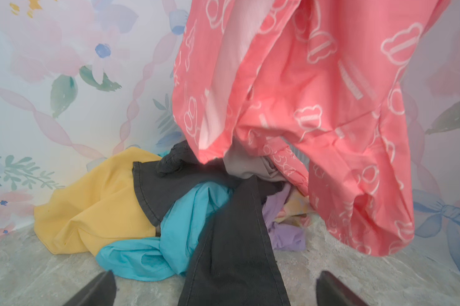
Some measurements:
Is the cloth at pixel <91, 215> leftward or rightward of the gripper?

Should be left.

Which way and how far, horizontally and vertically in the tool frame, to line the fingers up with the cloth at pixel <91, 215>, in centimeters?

It's 23.4cm left and 18.0cm down in the gripper's frame.

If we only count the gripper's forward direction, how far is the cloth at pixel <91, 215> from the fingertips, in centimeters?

I'd say 26.0cm.

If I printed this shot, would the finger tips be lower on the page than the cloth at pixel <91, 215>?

Yes.

